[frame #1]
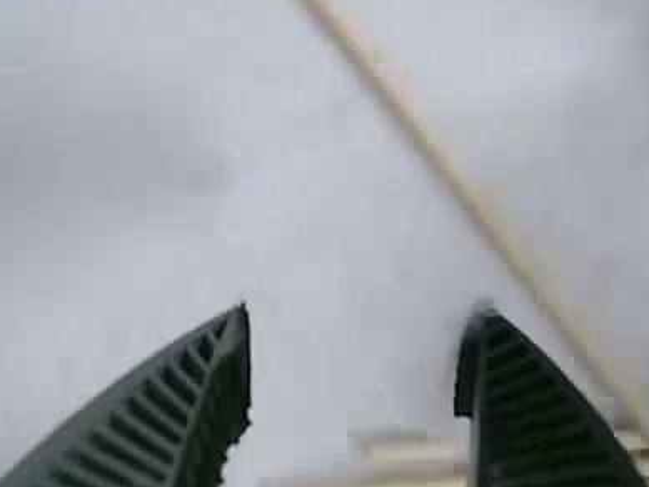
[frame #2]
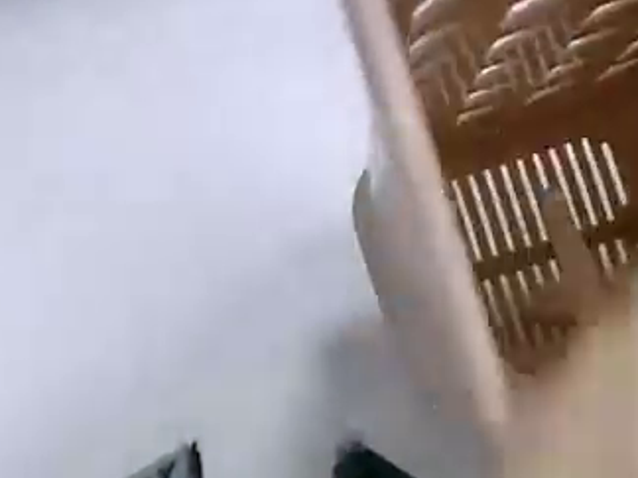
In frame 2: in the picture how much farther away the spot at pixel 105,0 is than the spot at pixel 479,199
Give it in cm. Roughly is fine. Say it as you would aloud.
eleven centimetres

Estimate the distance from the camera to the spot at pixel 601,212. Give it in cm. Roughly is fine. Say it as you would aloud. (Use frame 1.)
twenty-two centimetres

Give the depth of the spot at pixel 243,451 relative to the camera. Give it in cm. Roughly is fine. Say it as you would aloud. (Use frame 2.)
twenty-two centimetres

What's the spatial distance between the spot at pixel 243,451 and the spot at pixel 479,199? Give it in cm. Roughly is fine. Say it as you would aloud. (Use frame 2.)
nine centimetres

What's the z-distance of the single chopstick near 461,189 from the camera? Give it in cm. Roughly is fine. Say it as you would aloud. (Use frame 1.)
twenty-two centimetres

